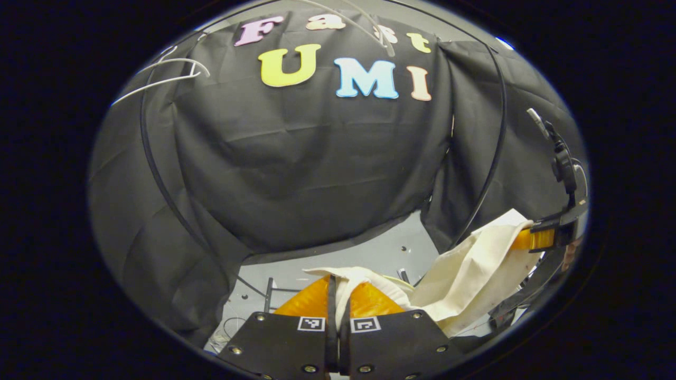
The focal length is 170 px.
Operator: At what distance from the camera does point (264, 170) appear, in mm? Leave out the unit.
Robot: 738
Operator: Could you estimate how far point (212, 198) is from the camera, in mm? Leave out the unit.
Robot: 688
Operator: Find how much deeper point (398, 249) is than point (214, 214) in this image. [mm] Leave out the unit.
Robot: 367
